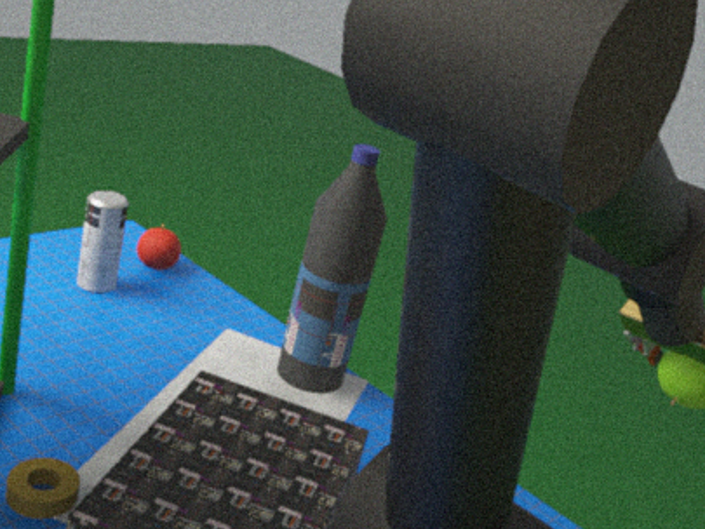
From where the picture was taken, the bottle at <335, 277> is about forty-two inches away.
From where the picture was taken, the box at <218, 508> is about thirty-two inches away.
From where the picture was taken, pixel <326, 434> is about thirty-seven inches away.
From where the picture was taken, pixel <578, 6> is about fourteen inches away.
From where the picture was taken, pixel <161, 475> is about thirty-three inches away.
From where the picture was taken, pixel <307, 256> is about forty-three inches away.
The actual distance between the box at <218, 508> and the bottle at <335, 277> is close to fourteen inches.
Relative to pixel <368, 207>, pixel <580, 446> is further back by sixty-six inches.
